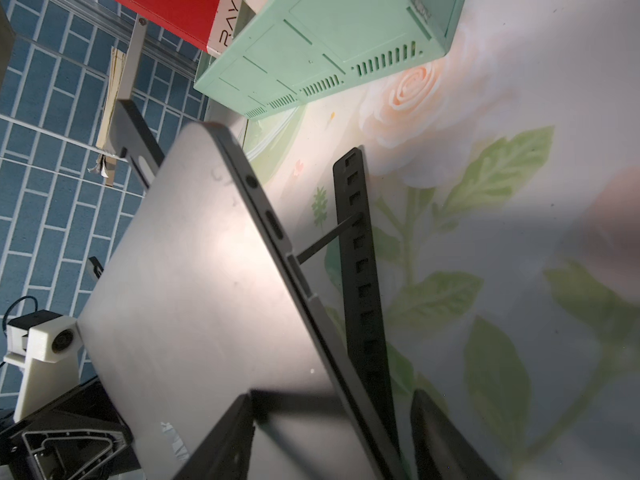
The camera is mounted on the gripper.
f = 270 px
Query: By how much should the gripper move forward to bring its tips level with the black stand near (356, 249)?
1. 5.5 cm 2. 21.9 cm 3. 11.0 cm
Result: 3.
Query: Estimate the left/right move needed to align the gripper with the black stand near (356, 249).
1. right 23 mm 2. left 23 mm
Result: 1.
